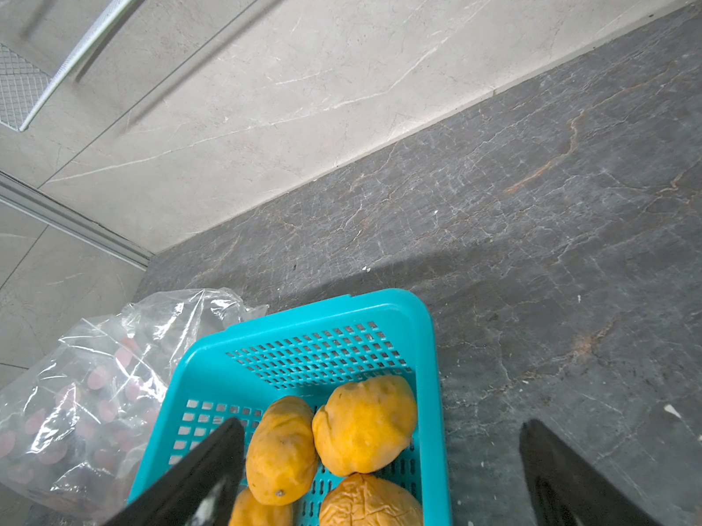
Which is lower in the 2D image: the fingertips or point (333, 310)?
The fingertips are lower in the 2D image.
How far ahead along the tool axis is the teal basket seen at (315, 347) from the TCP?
The teal basket: 0.135 metres.
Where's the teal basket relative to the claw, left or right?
Pretty sure it's left.
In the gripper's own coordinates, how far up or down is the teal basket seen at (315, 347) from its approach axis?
The gripper should go 0.087 metres down.
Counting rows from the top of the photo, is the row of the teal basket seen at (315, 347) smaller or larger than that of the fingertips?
The row number is smaller for the teal basket seen at (315, 347).
